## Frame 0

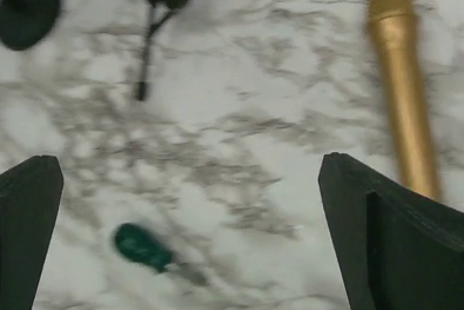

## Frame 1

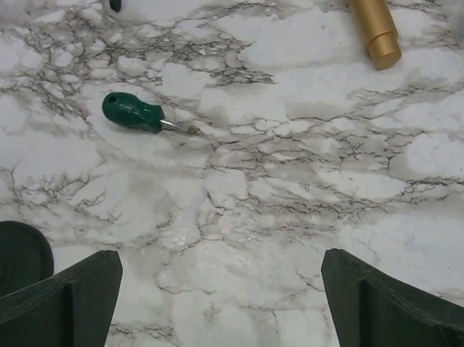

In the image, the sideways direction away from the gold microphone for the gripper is left.
